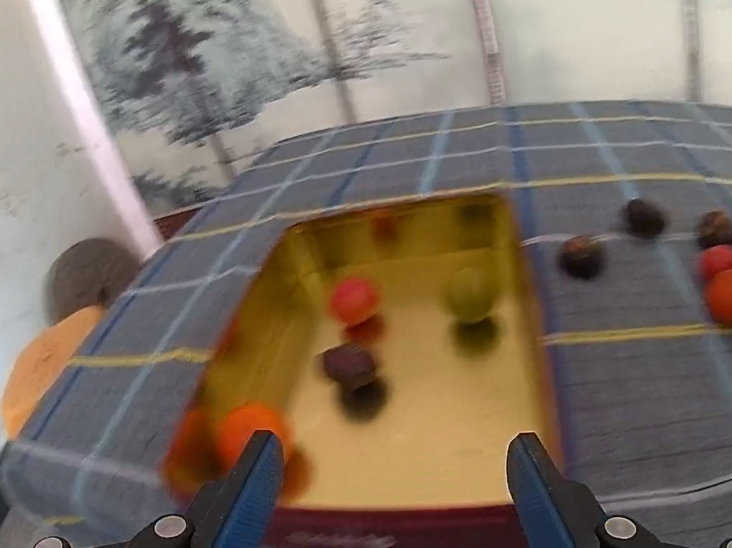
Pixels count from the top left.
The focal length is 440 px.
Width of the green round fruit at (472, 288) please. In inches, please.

1.2 inches

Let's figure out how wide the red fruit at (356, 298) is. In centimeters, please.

3.3 centimeters

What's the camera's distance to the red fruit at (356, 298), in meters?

0.287 meters

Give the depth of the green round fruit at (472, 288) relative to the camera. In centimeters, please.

25.9 centimeters

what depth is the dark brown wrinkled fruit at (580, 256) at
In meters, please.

0.281 meters

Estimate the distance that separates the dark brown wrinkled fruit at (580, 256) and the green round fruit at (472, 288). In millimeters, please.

87 millimeters

